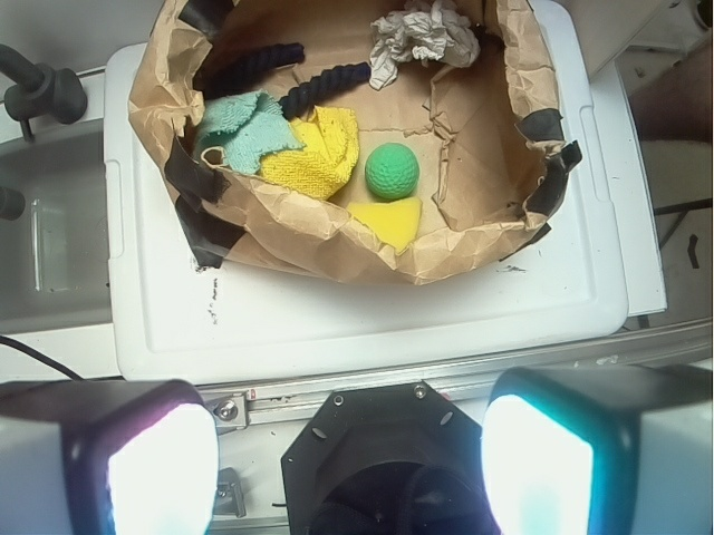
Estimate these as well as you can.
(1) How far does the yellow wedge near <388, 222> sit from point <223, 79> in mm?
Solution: 173 millimeters
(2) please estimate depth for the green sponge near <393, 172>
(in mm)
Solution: 260 millimeters
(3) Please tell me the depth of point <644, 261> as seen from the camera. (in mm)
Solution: 283 millimeters
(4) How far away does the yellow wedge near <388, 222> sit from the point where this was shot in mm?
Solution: 260 millimeters
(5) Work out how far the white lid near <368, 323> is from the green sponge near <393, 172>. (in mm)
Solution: 112 millimeters
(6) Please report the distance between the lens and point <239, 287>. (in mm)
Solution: 284 millimeters
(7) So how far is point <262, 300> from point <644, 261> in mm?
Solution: 309 millimeters
